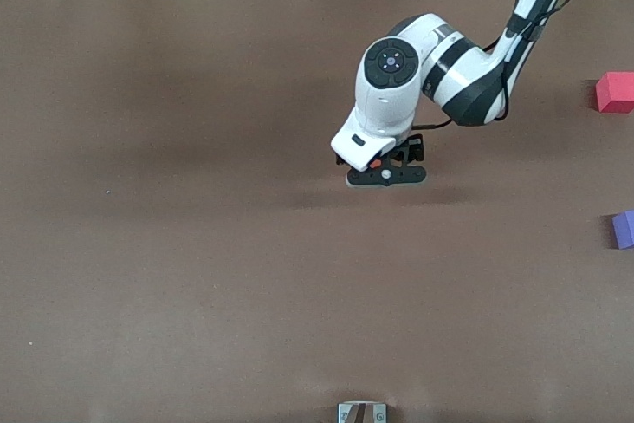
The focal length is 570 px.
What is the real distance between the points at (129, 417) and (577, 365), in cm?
76.9
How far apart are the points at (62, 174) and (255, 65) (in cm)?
43.7
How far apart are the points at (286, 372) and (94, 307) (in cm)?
36.9
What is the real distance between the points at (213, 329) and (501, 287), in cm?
52.2
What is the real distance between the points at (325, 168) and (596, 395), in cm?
62.0
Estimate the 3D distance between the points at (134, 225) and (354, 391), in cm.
50.9
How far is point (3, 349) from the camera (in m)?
1.008
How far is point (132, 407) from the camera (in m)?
0.974
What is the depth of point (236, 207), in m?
1.098
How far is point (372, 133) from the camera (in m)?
0.815
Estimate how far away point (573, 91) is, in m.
1.169
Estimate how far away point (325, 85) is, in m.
1.186
